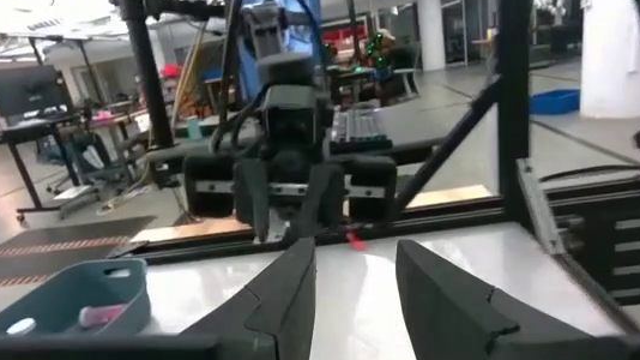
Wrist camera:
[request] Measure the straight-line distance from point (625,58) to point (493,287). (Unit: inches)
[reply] 169.2 in
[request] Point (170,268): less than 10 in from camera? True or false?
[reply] false
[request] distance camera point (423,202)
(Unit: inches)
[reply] 28.7 in
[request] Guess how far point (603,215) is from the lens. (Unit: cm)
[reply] 61.0 cm
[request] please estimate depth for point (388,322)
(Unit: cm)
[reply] 45.5 cm
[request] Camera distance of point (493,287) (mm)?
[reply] 74 mm
